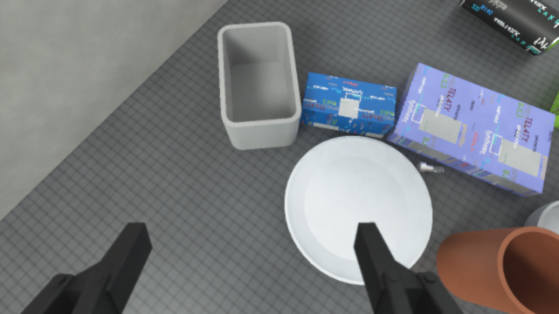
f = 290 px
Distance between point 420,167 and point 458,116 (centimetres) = 8
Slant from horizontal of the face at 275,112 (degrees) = 0
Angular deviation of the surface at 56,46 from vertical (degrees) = 0
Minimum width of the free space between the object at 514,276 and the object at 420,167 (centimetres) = 7
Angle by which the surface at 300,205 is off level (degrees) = 22
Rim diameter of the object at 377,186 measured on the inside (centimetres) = 16
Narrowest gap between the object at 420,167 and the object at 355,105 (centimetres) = 5
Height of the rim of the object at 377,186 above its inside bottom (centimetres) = 1
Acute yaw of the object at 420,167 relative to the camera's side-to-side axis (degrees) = 10
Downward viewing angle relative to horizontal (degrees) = 72
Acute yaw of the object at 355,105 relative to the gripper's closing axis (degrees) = 11
